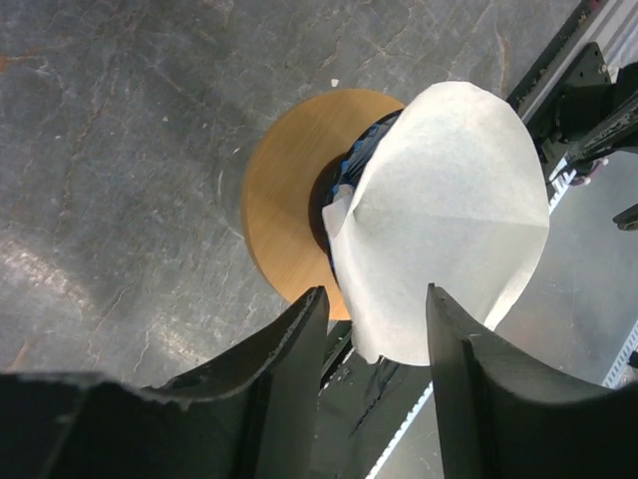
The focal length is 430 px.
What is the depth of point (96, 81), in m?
0.270
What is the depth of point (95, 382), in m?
0.033
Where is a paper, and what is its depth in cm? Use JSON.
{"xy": [440, 222], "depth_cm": 21.2}
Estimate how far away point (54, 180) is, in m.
0.266
